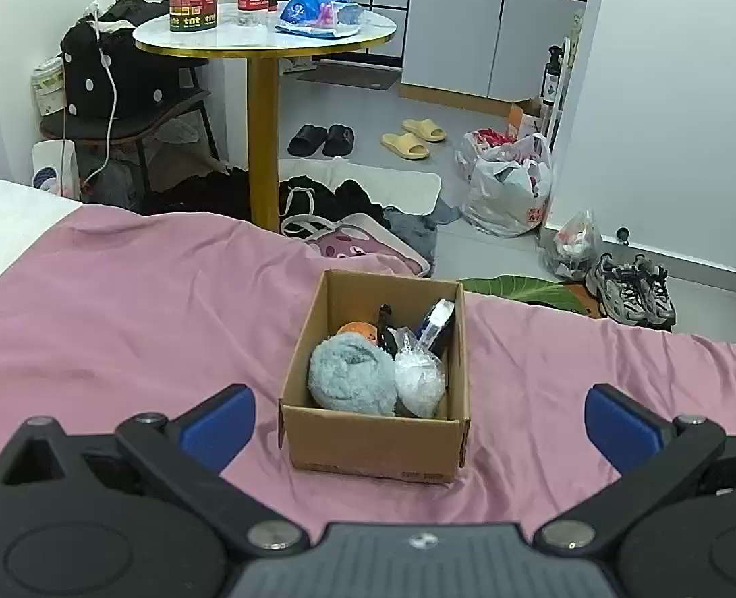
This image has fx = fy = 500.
**the round gold-legged table at (264, 33) or the grey floor at (483, 250) nearer to camera**
the round gold-legged table

**closer one? point (166, 133) / point (225, 333)**
point (225, 333)

**How far is point (513, 170) from me, looking through this camera?**
~1.43m

**How far away from the viewer does point (650, 81) sit?**
~1.13m

